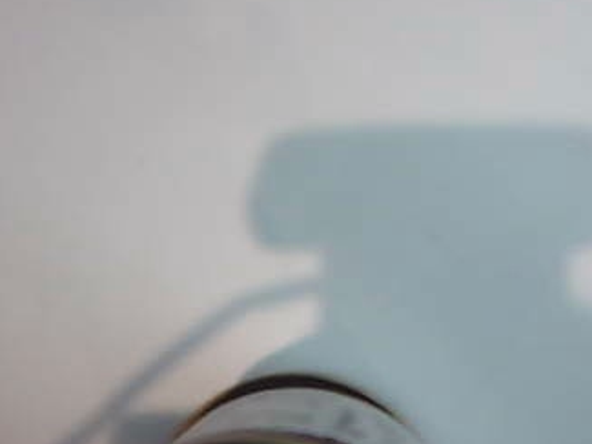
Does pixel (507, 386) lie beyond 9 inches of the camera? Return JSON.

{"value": false}

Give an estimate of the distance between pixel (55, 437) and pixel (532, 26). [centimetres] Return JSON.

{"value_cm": 14.3}

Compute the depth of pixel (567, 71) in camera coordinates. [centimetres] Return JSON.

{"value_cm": 18.6}

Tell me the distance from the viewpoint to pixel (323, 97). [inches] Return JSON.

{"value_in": 7.6}

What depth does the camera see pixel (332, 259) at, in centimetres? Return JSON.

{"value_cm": 18.7}

